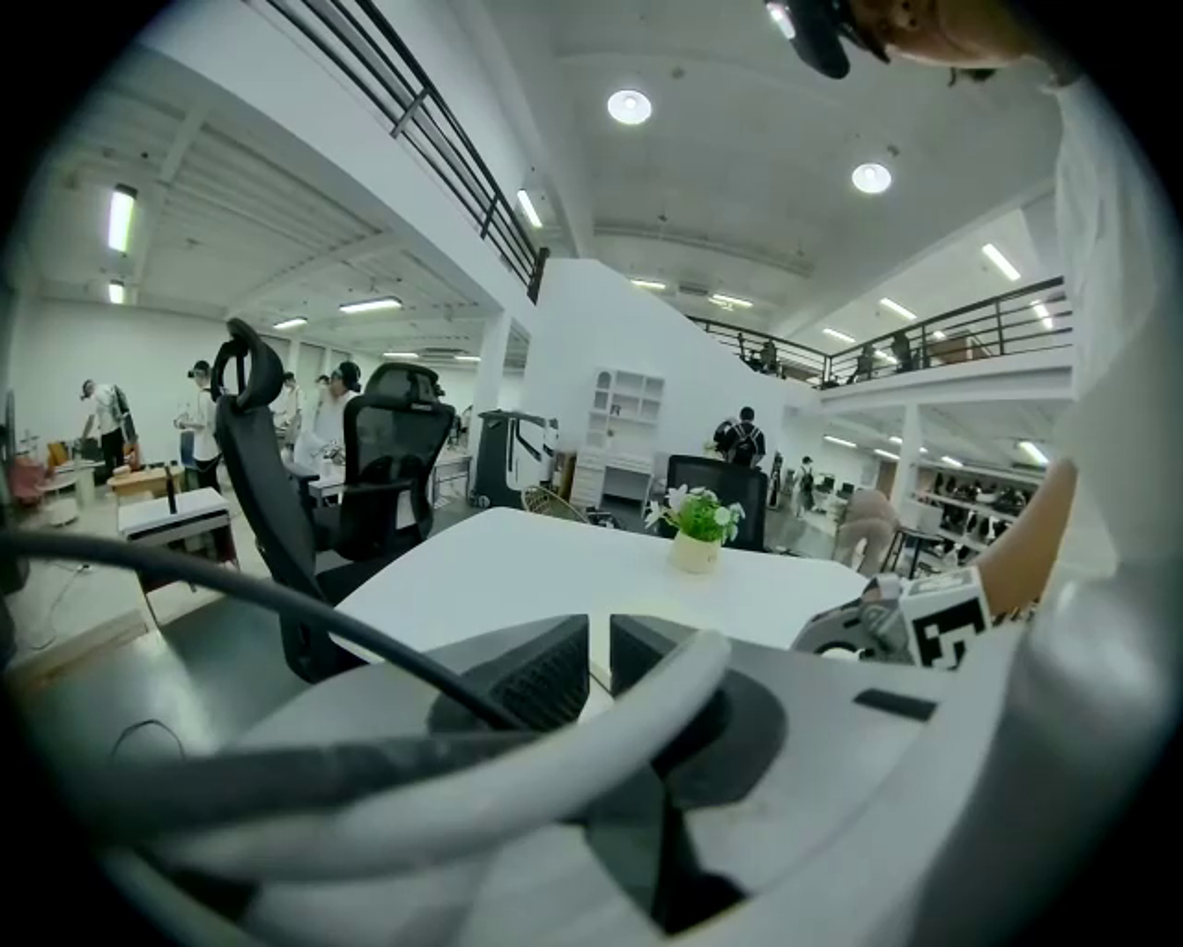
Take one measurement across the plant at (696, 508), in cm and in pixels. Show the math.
Actual size ≈ 11.5 cm
Endpoints: (689, 538), (701, 489)
Size in pixels = √((701 - 689)² + (538 - 489)²) = 50 px
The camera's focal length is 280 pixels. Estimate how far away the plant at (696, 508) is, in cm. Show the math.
Distance from the camera = focal length × actual size / size in pixels = 280 × 11.5 / 50 = 64.4 cm
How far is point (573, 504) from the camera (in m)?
3.62
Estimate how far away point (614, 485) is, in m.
3.91
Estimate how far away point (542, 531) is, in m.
0.70
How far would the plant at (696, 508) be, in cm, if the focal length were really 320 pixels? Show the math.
Distance from the camera = focal length × actual size / size in pixels = 320 × 11.5 / 50 = 73.6 cm
